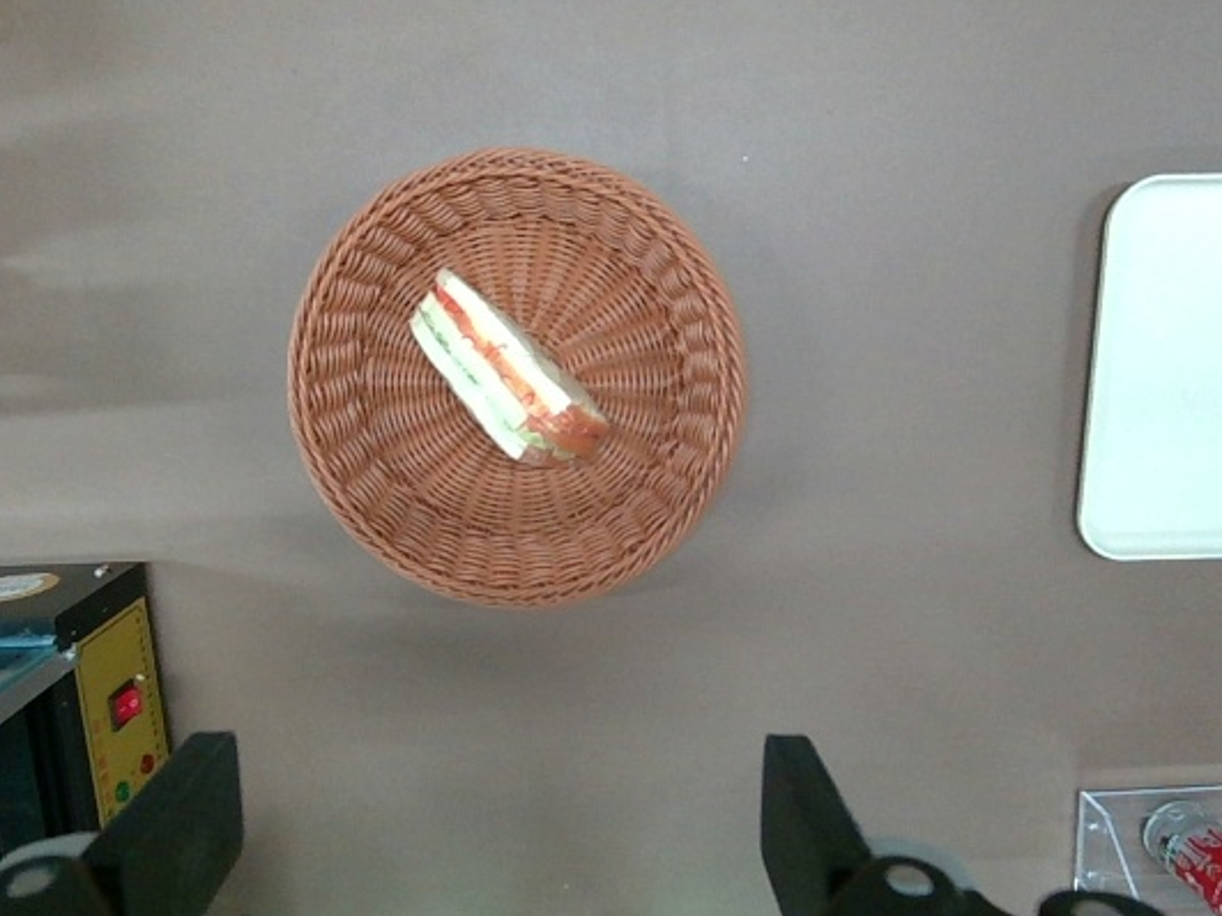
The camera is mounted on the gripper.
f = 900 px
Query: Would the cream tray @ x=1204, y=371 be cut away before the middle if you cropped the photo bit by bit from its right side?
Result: Yes.
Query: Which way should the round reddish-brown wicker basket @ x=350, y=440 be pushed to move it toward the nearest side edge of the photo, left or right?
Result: Left.
